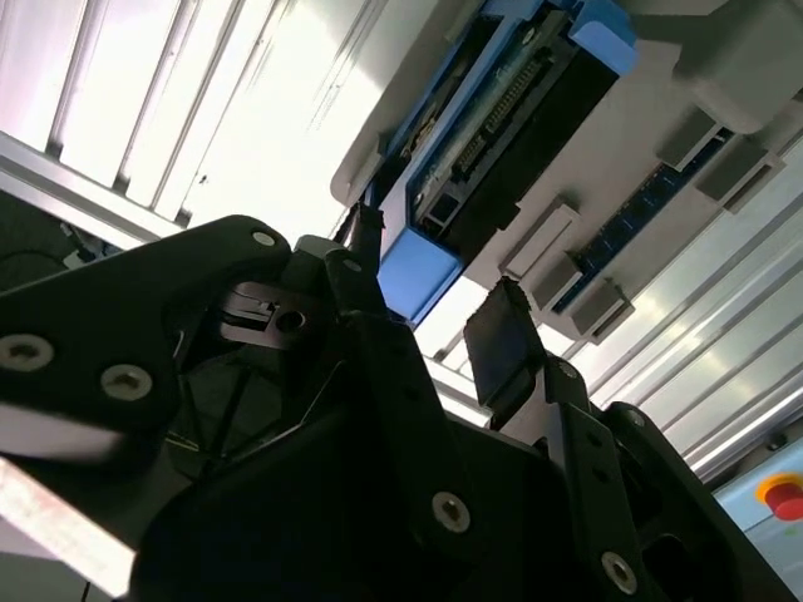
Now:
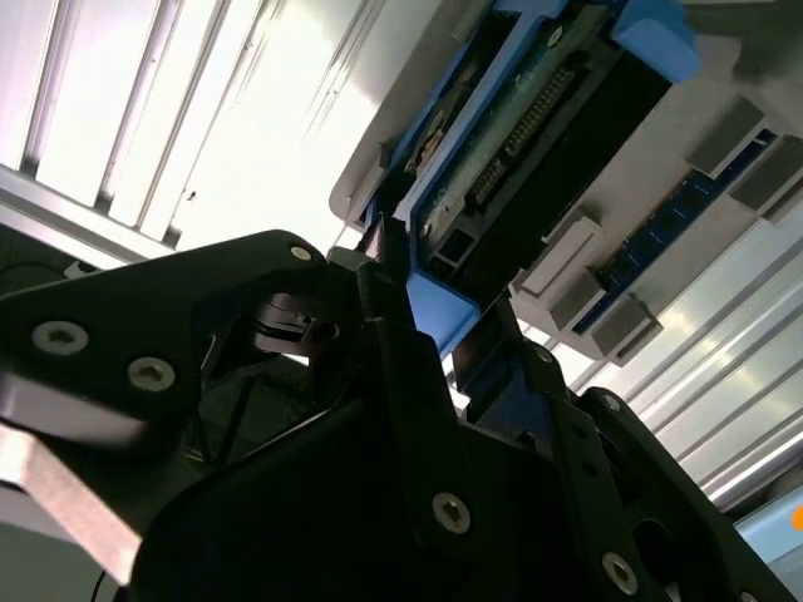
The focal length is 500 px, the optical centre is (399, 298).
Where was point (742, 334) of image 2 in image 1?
[707, 321]
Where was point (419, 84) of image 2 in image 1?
[415, 80]
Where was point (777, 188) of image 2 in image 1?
[735, 181]
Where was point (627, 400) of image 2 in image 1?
[604, 380]
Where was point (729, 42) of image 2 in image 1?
[671, 47]
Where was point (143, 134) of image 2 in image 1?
[160, 121]
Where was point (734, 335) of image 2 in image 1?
[700, 321]
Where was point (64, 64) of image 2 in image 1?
[90, 55]
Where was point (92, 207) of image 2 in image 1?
[110, 188]
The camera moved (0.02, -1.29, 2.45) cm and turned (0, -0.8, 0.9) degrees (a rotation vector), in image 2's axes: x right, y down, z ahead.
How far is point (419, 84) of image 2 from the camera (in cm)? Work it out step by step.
In image 1: (415, 80)
Lens distortion: small
Corrected for the turn = (415, 80) rotated by (0, 0.8, -0.9) degrees = (419, 80)
Parallax in y = 80 - 84 = -4 px, too small to triangulate
Depth by eye ≈ 24.3 cm
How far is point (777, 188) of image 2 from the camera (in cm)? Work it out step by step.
In image 1: (735, 181)
Lens distortion: small
Corrected for the turn = (735, 181) rotated by (0, 0.8, -0.9) degrees = (743, 175)
Parallax in x = 743 - 777 = -34 px
Pixels from centre = 743 - 399 = 344 px
Depth = (focal length · move right - pixels from centre · move ahead) / parallax = (500 · 0.02 - 344 · 2.45) / (-34) = (10 - 842.8) / (-34) = -832.8 / (-34) = 24.5 cm
